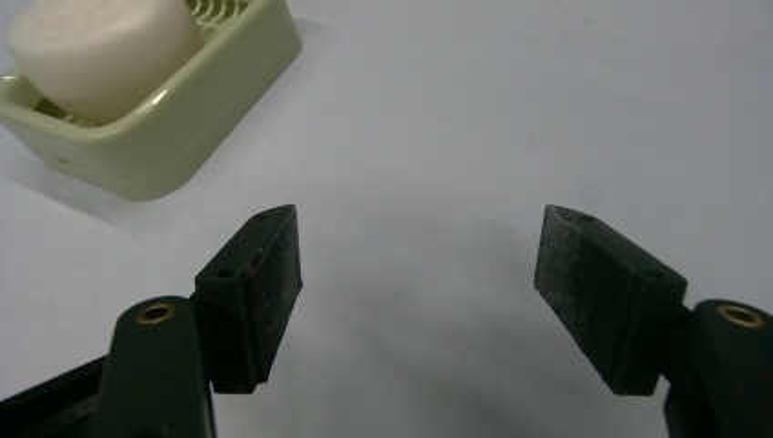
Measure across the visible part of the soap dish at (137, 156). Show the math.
Physical size ≈ 12.5 cm
Edges: (34, 152), (299, 49)
Size in pixels = √((299 − 34)² + (152 − 49)²) = 284 px
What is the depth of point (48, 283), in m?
0.146
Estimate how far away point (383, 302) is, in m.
0.128
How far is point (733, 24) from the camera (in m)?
0.183
